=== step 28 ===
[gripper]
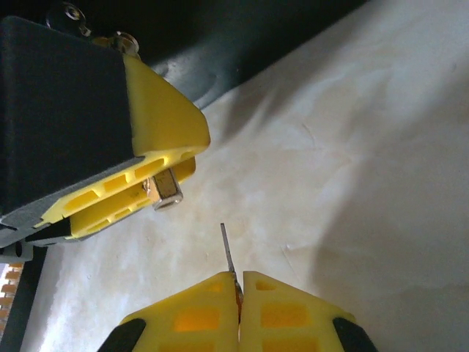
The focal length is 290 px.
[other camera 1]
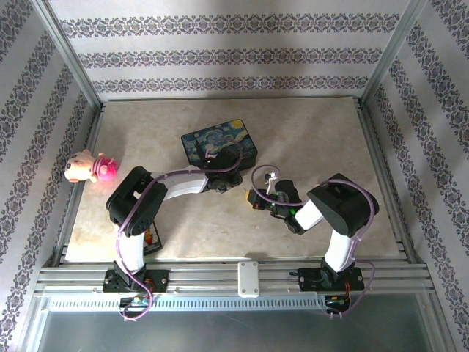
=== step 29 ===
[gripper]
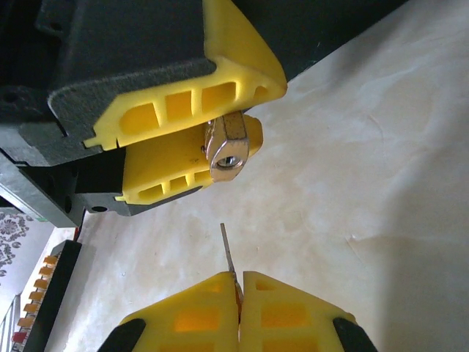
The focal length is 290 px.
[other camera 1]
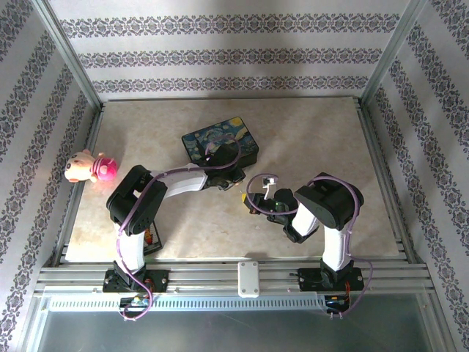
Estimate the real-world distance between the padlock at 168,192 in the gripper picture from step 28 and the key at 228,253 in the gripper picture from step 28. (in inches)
1.4 inches
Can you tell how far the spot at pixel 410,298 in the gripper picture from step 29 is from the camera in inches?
3.0 inches
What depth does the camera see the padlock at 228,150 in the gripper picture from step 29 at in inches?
3.8 inches
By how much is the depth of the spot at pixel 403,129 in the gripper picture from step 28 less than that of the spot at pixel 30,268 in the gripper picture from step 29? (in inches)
20.3 inches
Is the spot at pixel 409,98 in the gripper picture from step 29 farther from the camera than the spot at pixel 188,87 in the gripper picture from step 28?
no
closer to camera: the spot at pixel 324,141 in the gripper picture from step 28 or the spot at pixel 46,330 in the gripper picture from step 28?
the spot at pixel 324,141 in the gripper picture from step 28
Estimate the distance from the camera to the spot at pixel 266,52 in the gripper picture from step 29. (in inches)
3.7 inches
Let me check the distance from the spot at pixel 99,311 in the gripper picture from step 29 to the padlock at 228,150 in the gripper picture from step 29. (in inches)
8.3 inches
